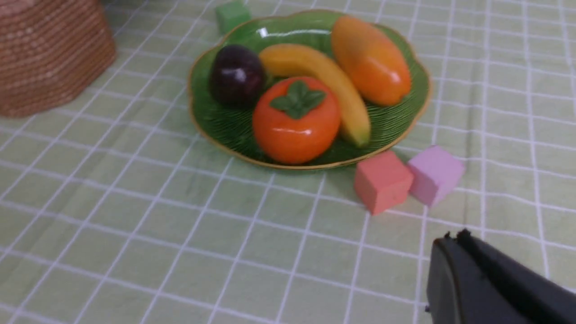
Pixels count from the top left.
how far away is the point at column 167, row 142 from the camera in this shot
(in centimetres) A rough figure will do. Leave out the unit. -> 43
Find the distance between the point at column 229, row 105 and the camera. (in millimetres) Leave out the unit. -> 423
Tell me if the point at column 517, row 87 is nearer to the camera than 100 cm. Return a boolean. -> true
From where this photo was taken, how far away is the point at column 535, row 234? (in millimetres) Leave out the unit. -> 342
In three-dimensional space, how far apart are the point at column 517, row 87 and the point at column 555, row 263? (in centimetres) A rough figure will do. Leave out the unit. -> 23
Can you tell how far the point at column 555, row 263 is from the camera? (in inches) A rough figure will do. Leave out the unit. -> 13
